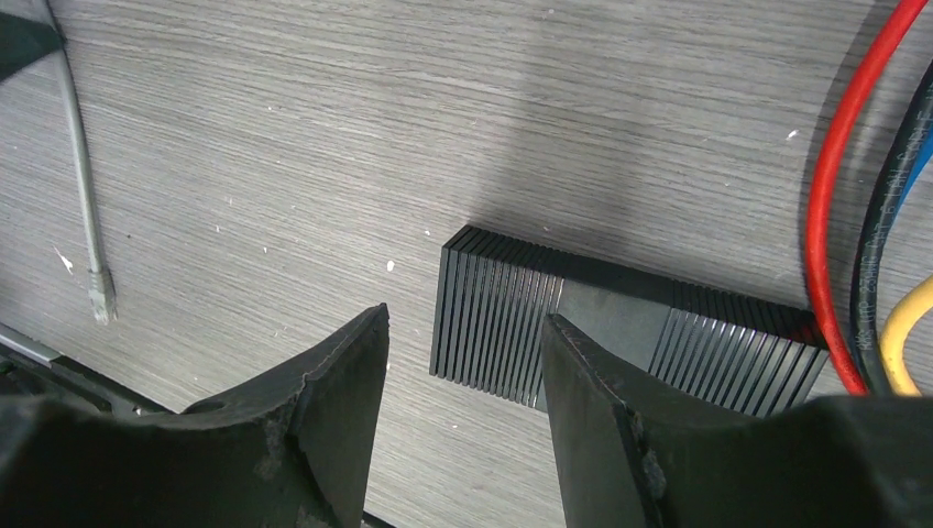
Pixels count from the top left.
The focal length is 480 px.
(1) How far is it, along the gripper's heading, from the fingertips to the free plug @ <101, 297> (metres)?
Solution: 0.118 m
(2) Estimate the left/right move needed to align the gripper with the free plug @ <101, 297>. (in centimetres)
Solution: Left by 26.6 cm
